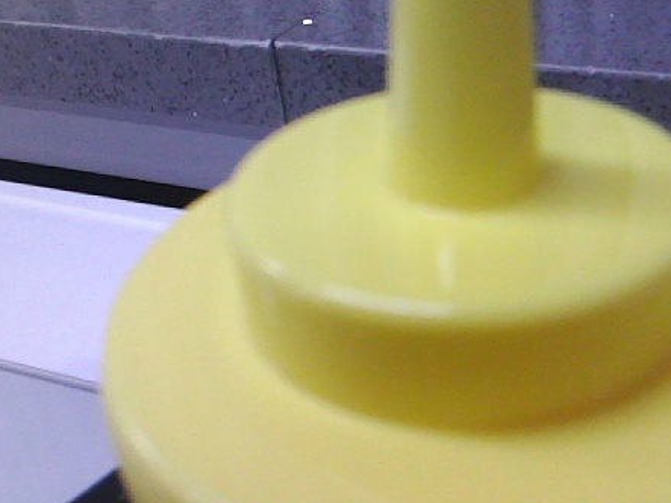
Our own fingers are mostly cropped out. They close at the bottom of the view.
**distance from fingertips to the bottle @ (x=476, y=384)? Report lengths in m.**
The fingertips are 0.075 meters from the bottle @ (x=476, y=384).

